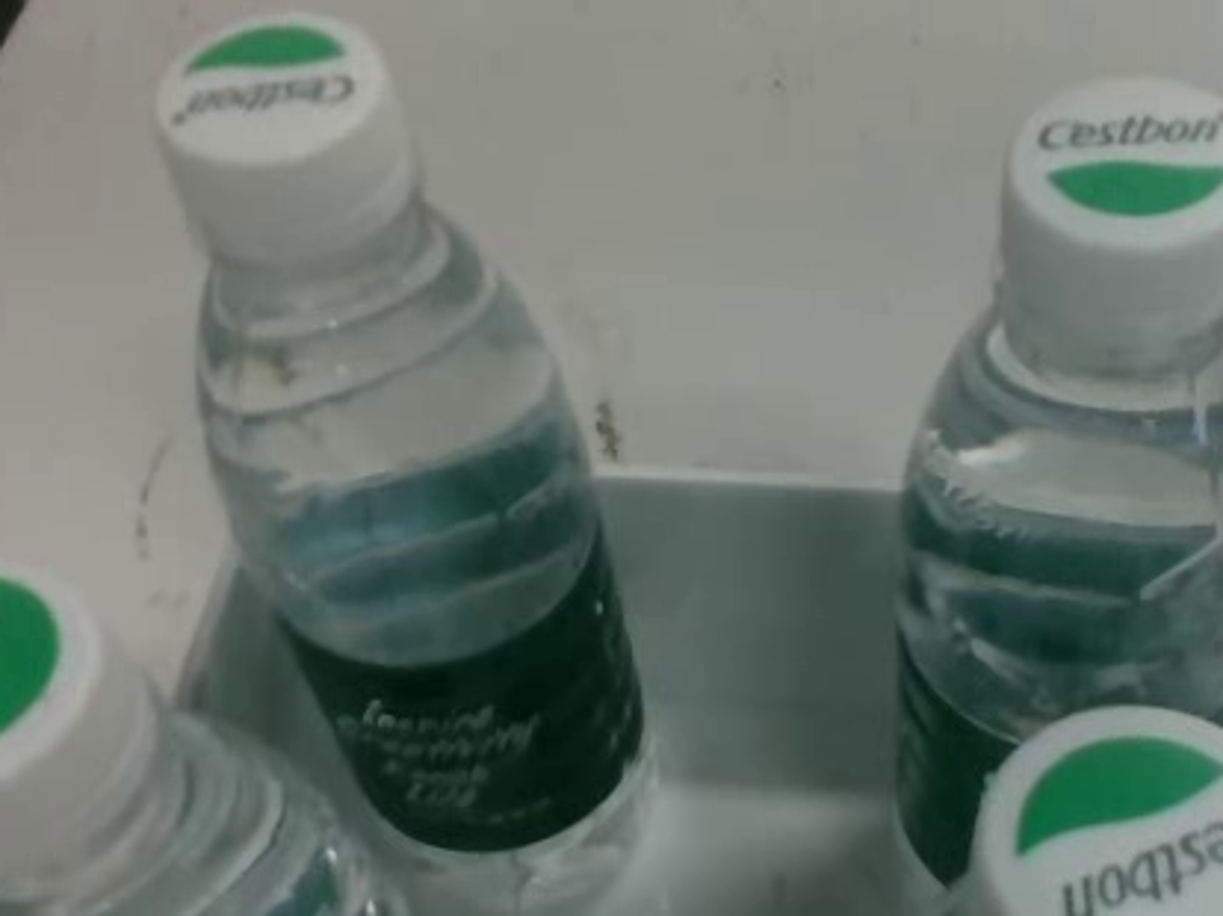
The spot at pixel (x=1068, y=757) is 19.2 cm above the tabletop.
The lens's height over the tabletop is 33.8 cm.
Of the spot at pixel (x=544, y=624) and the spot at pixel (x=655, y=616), the spot at pixel (x=544, y=624) is higher.
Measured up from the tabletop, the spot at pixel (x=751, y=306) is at 0.0 cm.
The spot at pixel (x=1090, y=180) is 19.0 cm above the tabletop.
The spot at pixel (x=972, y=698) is 10.3 cm above the tabletop.
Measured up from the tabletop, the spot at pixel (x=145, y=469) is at 0.0 cm.
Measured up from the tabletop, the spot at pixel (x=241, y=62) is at 19.0 cm.
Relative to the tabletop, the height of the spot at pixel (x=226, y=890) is 15.0 cm.
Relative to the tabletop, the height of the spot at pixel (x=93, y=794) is 17.7 cm.
